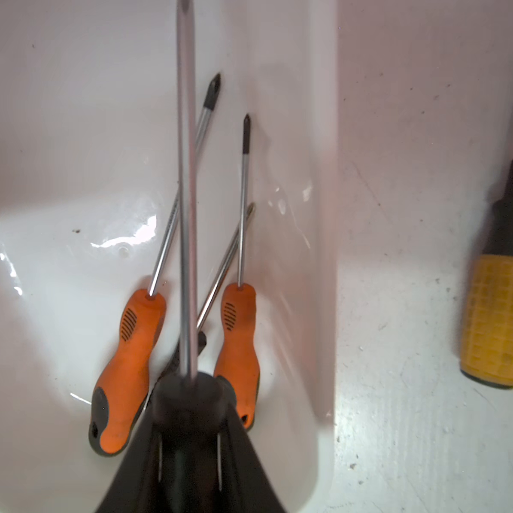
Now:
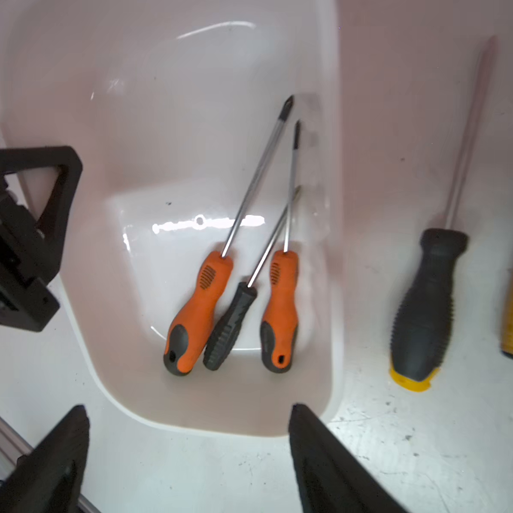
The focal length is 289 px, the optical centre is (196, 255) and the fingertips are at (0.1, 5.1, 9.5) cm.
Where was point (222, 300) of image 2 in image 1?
[158, 350]
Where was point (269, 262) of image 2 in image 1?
[219, 301]
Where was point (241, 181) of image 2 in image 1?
[169, 193]
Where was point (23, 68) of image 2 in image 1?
out of view
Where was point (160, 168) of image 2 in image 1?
[56, 178]
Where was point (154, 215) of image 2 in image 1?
[57, 247]
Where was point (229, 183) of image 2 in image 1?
[157, 198]
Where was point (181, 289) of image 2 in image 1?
[106, 338]
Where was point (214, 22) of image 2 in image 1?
out of view
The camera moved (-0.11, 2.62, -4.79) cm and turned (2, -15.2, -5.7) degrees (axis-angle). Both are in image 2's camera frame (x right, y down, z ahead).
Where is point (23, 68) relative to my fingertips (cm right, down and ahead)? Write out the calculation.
In image 1: out of view, so can't triangulate
Depth ≈ 15.9 cm
Right of the camera ≈ -9.5 cm
Down from the camera ≈ -9.6 cm
Offset = (right, down, depth) - fingertips = (-9.5, -9.6, 15.9) - (0.1, 5.1, 9.5) = (-9.6, -14.7, 6.4) cm
Between the fingers? no
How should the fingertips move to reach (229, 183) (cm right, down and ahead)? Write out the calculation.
In image 1: (157, 198)
Lens distortion: small
Corrected for the turn = (157, 198) rotated by (-2, 15.2, 5.7) degrees = (239, 209)
Disparity in y = 209 - 183 = 26 px
Pixels from centre = 209 - 255 = -46 px
Depth = (focal length × move down - pixels from centre × move ahead) / disparity = (289 × 2.62 - (-46) × (-4.79)) / 26 = (757.18 - 220.34) / 26 = 536.84 / 26 = 20.6 cm
Right of the camera ≈ 2.4 cm
Down from the camera ≈ -4.8 cm
Offset = (right, down, depth) - fingertips = (2.4, -4.8, 20.6) - (0.1, 5.1, 9.5) = (2.3, -9.9, 11.1) cm
Between the fingers? no
